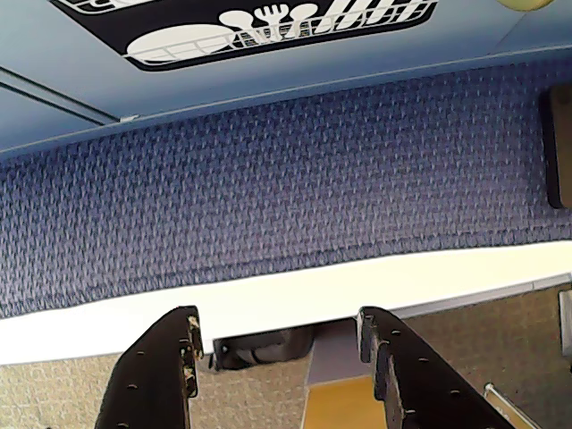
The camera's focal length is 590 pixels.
3D distance between point (157, 249) and point (526, 192) ... 20.8 cm
camera-to-point (293, 217) distance ... 32.4 cm
lens-to-point (196, 299) distance ... 35.1 cm
direct distance point (293, 217)–point (225, 136) ... 5.9 cm
point (225, 136) camera range ... 32.4 cm
point (157, 249) distance to camera ... 32.9 cm
